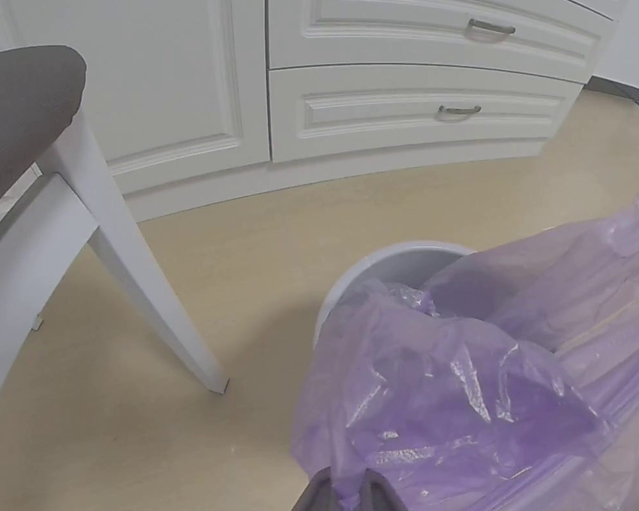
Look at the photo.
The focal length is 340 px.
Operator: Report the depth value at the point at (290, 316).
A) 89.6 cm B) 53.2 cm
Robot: B
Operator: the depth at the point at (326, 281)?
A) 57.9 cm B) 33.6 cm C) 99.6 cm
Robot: A
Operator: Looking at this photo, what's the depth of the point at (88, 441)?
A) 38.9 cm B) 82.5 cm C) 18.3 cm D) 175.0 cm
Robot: A
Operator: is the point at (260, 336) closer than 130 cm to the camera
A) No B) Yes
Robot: B
